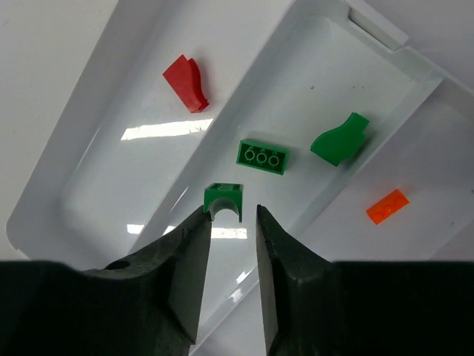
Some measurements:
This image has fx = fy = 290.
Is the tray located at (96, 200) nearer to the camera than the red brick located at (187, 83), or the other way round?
the red brick

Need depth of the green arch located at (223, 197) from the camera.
0.150 m

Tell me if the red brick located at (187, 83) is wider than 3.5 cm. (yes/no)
no

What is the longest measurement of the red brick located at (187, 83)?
0.034 m

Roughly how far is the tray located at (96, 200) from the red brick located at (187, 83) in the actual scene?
0.129 m

